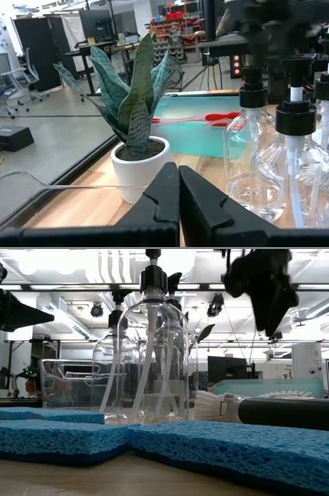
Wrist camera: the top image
**Question:** Which of the spot at pixel (264, 155) and the spot at pixel (30, 23) is at the greater distance from the camera?
**Answer:** The spot at pixel (30, 23).

**Question:** What's the distance from my viewpoint to the spot at pixel (221, 220)? A rough figure will do. Don't use digits.
**Answer:** Six centimetres.

**Question:** What distance separates the spot at pixel (108, 68) from the camera? A rough figure will do. Don't use digits.
**Answer:** Thirty-nine centimetres.

**Question:** Tell me the distance from the camera to the spot at pixel (216, 179). A rough figure will do. Don't use digits.
**Answer:** Forty-three centimetres.

**Question:** Estimate how far from the lens the spot at pixel (229, 138) is. A rough figure will do. Don't use digits.
**Answer:** Twenty-eight centimetres.

